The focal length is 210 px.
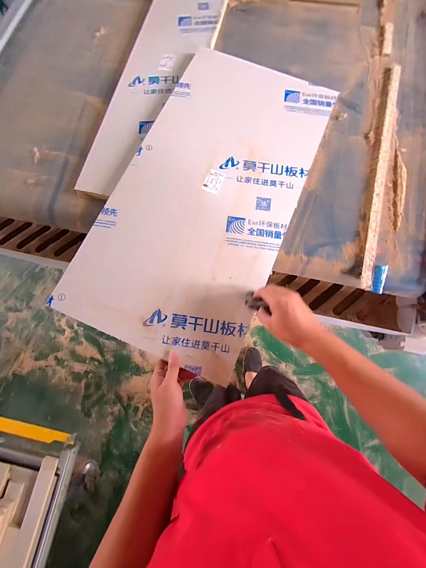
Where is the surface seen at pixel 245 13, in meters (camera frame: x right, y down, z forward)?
(0.103, -0.869, 0.683)

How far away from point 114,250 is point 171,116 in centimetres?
37.4

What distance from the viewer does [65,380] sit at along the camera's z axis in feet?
4.332

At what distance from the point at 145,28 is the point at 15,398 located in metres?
1.901

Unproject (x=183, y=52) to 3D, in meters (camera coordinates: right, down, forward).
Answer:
(-0.083, -0.664, 0.609)

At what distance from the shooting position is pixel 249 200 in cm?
49.3

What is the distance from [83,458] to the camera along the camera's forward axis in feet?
4.002

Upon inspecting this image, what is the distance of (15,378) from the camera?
1.319 m

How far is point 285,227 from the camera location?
48.0 centimetres

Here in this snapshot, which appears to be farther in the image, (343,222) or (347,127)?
(347,127)

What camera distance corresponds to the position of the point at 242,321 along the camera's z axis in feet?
1.428

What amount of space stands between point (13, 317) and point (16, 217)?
112.8cm

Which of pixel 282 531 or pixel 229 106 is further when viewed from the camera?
pixel 229 106

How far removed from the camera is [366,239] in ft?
1.587

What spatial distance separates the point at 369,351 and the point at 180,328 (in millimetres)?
1405

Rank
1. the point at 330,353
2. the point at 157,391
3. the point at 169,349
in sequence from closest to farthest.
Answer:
1. the point at 330,353
2. the point at 157,391
3. the point at 169,349

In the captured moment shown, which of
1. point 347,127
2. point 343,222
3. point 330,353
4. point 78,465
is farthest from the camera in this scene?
point 78,465

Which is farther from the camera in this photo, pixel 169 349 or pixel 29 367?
pixel 29 367

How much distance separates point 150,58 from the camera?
0.615 m

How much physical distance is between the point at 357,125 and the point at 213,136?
1.257 ft

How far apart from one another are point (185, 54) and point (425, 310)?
936 mm

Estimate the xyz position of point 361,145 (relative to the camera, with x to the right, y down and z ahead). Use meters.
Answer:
(0.379, -0.354, 0.544)

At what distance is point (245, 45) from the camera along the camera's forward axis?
2.096 feet
